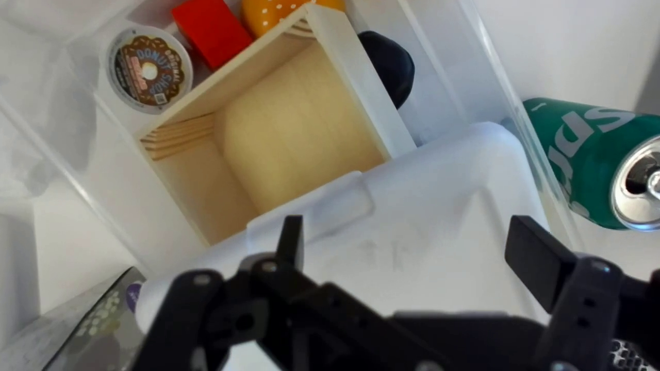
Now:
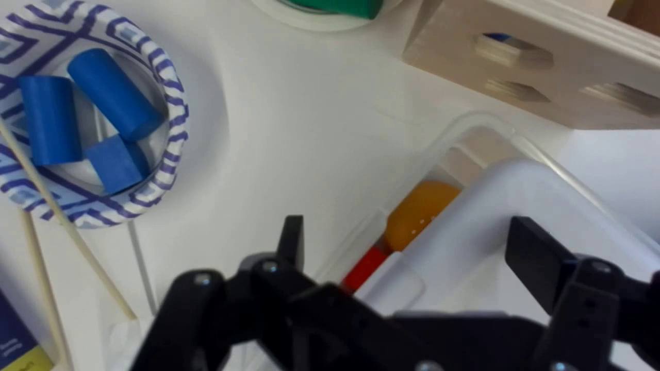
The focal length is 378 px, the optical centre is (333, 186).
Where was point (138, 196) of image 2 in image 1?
out of view
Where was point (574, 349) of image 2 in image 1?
on the gripper
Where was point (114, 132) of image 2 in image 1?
out of view
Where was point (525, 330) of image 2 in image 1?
on the gripper
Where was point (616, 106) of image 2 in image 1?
out of view
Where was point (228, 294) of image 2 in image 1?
on the gripper
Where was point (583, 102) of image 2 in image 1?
out of view
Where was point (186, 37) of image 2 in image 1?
out of view
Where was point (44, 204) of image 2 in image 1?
out of view
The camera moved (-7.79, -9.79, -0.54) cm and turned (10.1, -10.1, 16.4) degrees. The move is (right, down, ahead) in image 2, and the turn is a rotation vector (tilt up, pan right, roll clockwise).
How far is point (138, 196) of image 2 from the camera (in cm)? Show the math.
Match in image 1: out of view, so can't triangulate
Depth ~ 25.7 cm
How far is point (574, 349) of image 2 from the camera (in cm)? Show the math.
Match in image 1: it moves with the camera, so can't triangulate
Depth ~ 7.4 cm
